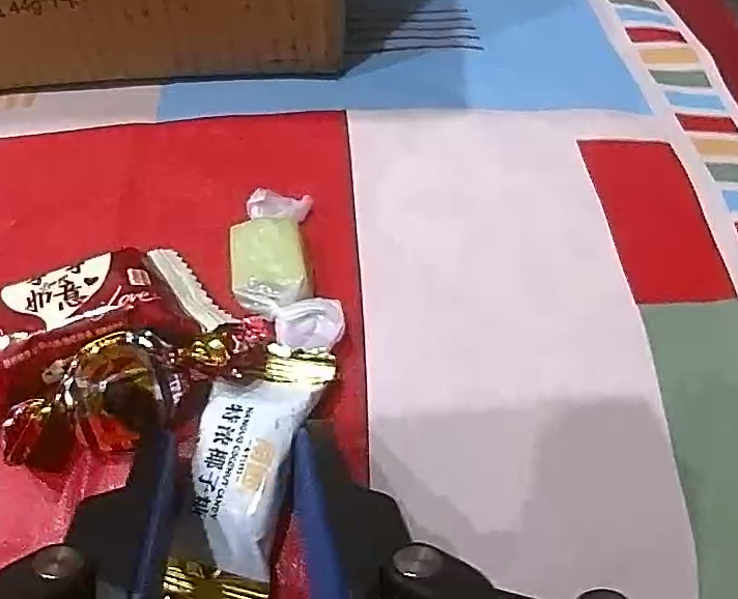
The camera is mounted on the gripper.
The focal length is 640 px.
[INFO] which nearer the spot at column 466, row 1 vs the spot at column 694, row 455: the spot at column 694, row 455
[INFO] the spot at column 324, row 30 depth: 7.1 inches
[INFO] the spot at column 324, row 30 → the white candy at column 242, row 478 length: 5.2 inches
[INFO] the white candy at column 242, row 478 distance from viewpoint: 4.6 inches
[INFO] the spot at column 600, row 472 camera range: 5.2 inches
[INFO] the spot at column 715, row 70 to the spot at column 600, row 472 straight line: 6.9 inches
